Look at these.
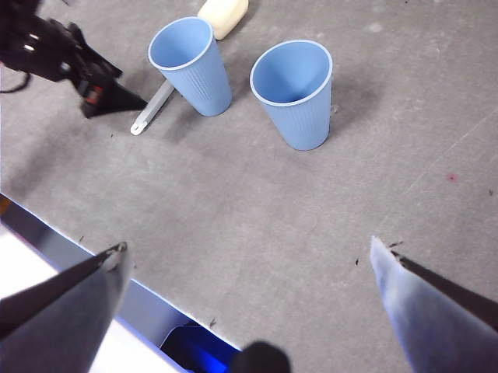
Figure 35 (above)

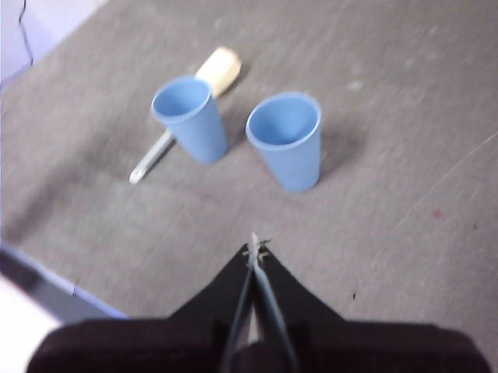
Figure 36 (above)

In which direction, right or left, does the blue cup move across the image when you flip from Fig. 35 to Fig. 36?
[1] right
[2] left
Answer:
1
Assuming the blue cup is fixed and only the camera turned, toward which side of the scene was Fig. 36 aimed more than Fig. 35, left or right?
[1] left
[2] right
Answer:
1
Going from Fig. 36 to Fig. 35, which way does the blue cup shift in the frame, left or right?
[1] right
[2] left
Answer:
2
